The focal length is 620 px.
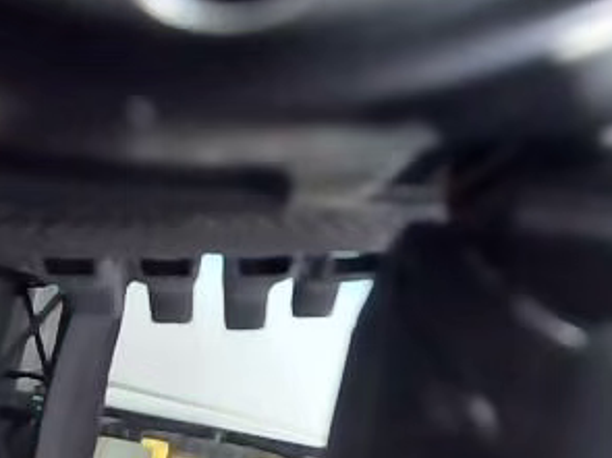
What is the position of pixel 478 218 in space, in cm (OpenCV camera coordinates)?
(1.5, -0.1, 5.7)

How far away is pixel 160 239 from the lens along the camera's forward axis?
0.076 meters

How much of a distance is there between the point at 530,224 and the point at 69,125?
39mm

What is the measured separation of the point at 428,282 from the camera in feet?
0.184

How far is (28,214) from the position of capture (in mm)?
66

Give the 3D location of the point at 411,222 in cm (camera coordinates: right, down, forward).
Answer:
(1.0, 0.0, 6.3)

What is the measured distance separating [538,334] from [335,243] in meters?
0.032

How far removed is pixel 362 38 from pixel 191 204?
0.078ft

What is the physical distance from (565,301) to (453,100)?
0.69 inches

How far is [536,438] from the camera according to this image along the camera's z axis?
0.156ft

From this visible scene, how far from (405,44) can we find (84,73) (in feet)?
0.078

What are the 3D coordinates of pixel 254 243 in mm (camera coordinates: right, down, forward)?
(-7, 2, 79)

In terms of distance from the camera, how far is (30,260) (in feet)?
0.282

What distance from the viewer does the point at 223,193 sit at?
62 mm

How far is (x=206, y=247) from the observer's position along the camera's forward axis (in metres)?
0.082

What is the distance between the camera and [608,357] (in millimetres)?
46

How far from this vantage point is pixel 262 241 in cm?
7.8
